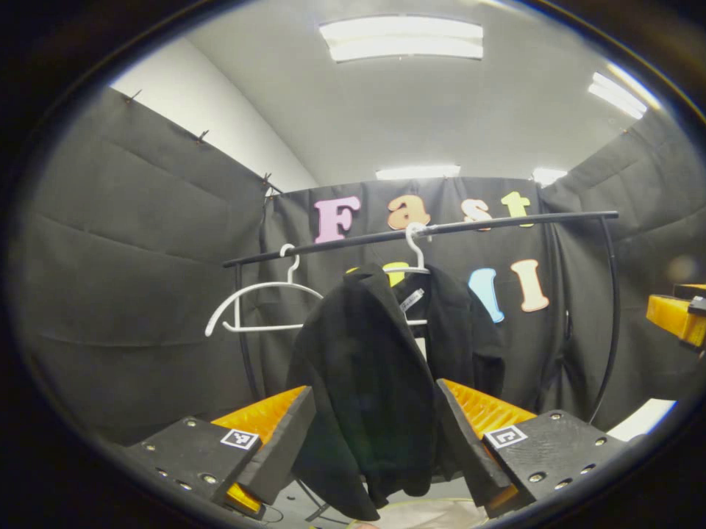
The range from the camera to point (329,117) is 169 cm.
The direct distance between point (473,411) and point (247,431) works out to 10 cm.
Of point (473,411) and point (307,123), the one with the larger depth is point (307,123).
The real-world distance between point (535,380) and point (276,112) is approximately 270 cm.
